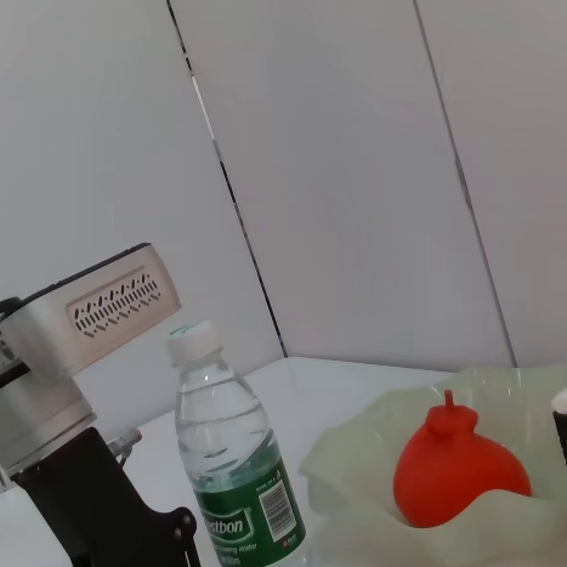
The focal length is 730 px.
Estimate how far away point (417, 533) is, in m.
0.41
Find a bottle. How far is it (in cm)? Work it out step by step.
Pixel: (236, 464)
Edges: (187, 473), (277, 443)
Size in pixels = √((277 − 187)² + (473 − 443)²) = 95 px
Physical size ≈ 5.9 cm
Distance from the camera = focal length × physical size / size in pixels = 730 × 5.9 / 95 = 45.3 cm
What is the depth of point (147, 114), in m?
0.95
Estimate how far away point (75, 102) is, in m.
0.91
